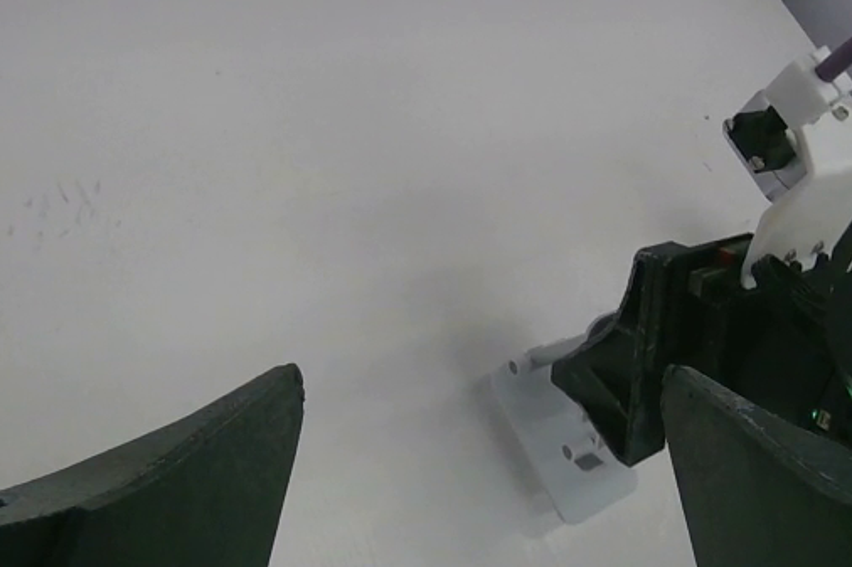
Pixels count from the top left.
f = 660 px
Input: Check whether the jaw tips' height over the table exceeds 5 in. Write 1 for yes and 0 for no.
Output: 1.
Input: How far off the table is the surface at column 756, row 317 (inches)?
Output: 9.0 in.
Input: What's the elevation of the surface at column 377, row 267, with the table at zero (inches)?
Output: 0.0 in.
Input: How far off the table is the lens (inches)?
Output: 16.2 in.
